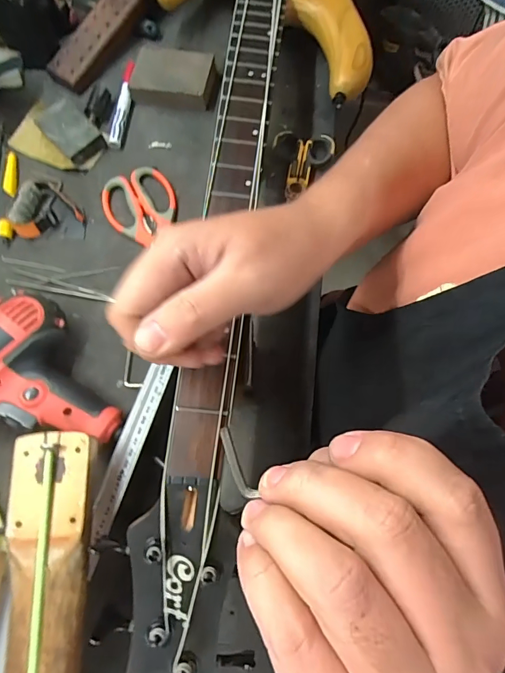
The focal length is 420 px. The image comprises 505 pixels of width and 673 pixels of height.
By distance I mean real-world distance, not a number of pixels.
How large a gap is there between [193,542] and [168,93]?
1.690 feet

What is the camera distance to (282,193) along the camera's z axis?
492 mm

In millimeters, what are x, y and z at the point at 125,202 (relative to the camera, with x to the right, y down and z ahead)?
(-152, -161, 506)

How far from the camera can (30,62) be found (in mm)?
573

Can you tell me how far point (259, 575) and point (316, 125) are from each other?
0.530 meters

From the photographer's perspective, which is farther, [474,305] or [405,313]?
[405,313]

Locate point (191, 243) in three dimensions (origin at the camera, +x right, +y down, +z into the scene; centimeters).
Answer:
(-3.1, -4.8, 21.7)

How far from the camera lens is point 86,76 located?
55.1cm

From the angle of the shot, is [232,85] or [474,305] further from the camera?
[232,85]

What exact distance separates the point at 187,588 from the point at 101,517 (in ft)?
0.353

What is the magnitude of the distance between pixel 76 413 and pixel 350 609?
33.1 cm

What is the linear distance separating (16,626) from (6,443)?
6.84 inches

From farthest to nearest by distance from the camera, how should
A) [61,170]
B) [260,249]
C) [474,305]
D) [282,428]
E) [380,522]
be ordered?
[61,170], [282,428], [474,305], [260,249], [380,522]

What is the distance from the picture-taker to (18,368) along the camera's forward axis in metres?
0.396

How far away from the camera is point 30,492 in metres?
0.326

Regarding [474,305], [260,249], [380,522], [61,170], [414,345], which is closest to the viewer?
[380,522]

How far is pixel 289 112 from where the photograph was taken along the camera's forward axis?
548 millimetres

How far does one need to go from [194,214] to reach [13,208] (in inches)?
7.94

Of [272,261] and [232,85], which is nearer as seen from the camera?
[272,261]

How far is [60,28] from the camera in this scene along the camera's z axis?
59.8 centimetres

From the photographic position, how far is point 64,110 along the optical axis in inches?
20.64

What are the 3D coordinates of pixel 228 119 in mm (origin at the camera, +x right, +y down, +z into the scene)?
(-24, -221, 424)

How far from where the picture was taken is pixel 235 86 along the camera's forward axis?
1.446 feet
